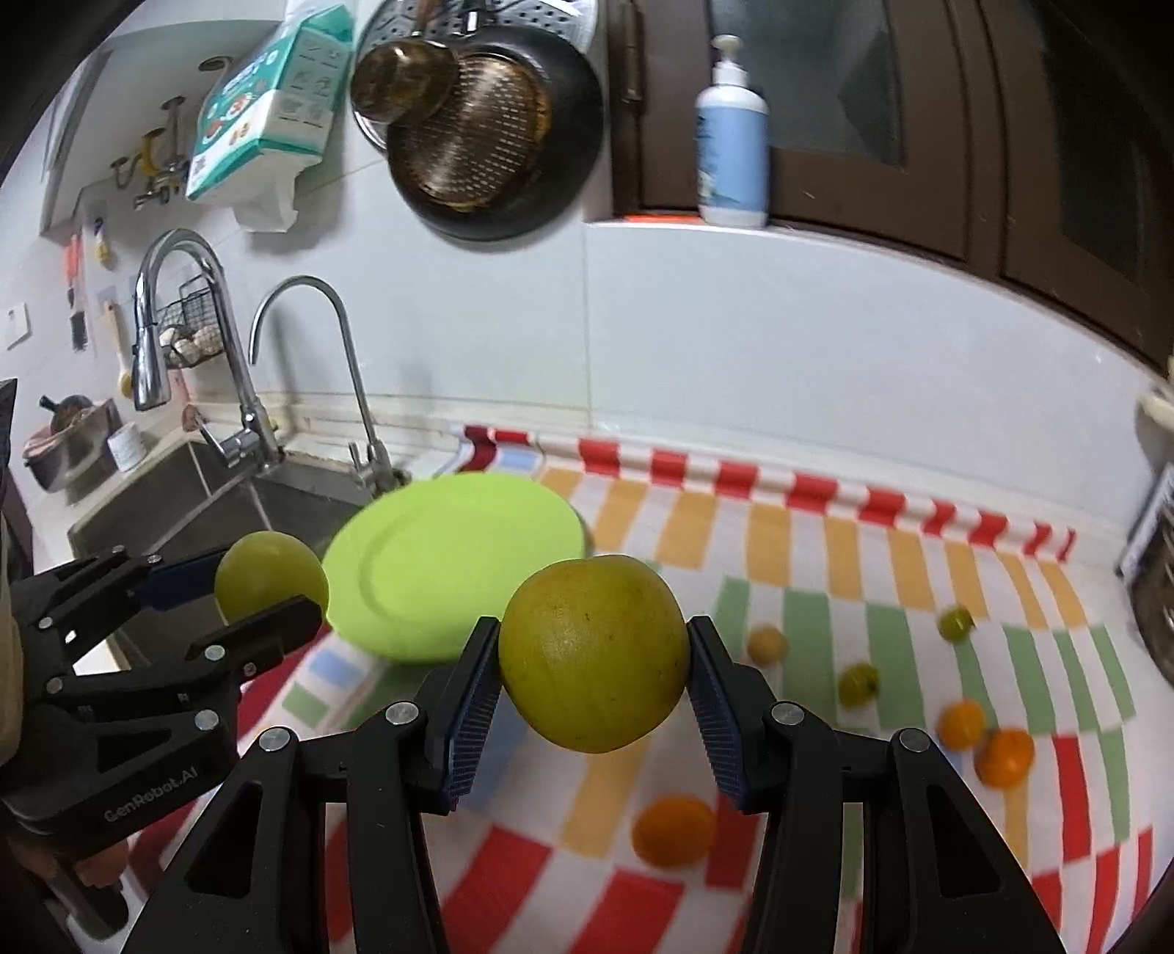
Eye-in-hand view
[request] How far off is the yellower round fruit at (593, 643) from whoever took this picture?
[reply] Around 3.6 inches
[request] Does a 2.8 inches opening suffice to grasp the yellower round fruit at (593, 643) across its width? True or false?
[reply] True
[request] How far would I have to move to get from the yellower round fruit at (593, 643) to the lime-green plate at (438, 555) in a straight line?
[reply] Around 11.8 inches
